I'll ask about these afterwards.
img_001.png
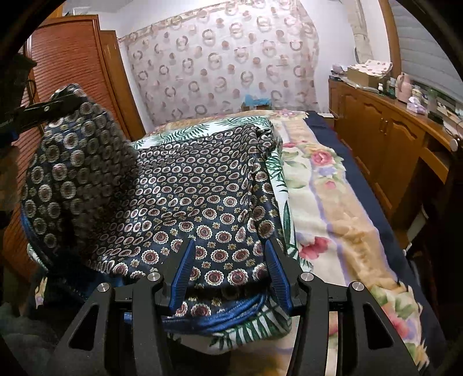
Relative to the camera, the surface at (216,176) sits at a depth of 0.240 m.
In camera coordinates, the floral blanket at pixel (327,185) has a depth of 0.593 m.
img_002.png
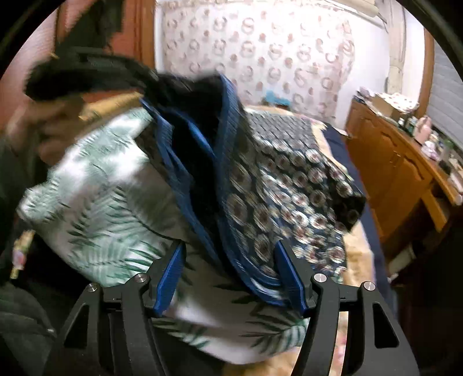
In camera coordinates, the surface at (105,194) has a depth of 0.204 m.
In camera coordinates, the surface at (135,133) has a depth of 0.336 m.
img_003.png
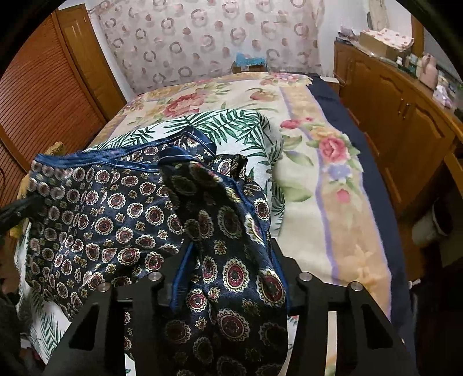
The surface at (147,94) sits 1.116 m from the camera.
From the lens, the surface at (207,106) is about 0.856 m away.
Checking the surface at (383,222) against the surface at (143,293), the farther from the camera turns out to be the surface at (383,222).
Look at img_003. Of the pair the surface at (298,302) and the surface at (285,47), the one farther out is the surface at (285,47).
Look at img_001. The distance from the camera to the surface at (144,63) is 1.608 m.
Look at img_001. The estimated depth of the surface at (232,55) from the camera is 1.552 m.
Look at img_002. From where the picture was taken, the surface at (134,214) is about 0.183 m away.
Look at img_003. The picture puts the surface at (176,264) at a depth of 0.082 m.
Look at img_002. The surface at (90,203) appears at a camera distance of 0.190 m.
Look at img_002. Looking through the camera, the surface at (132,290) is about 0.064 m away.
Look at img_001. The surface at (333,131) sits 0.956 m from the camera.
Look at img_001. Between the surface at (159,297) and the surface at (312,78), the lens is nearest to the surface at (159,297).
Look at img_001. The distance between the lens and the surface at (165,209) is 0.208 m.
